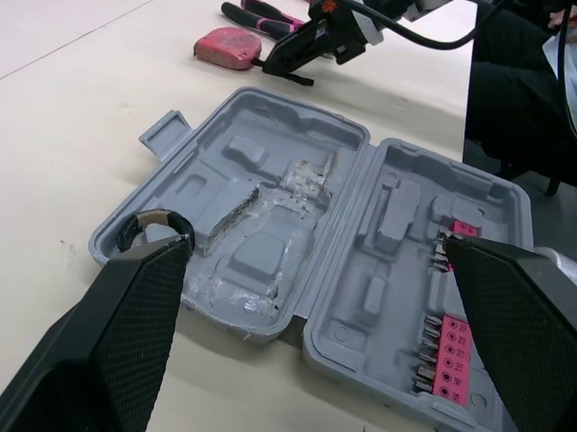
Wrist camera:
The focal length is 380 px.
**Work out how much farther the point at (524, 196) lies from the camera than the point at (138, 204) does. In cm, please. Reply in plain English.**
My estimate is 5.4 cm.

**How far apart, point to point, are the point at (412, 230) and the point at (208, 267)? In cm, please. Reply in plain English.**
Roughly 14.0 cm.

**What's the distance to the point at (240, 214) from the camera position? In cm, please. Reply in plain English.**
25.0 cm from the camera.

